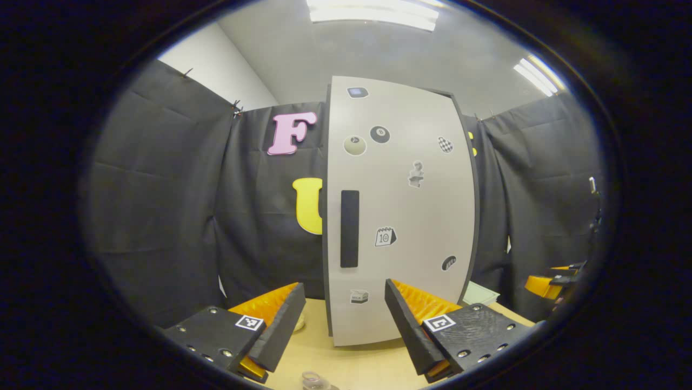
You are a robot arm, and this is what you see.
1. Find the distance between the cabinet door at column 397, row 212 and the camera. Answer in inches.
14.0 inches
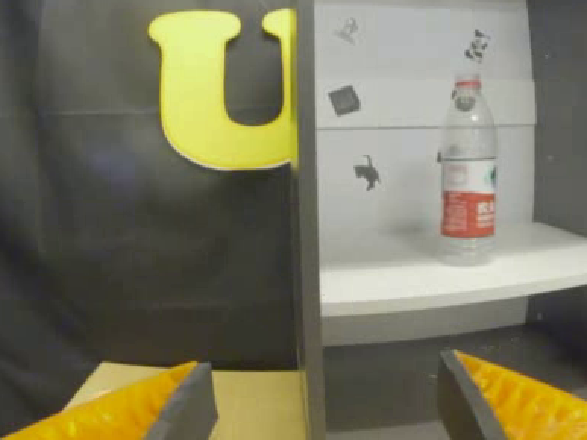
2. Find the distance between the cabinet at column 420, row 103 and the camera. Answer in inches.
26.7 inches
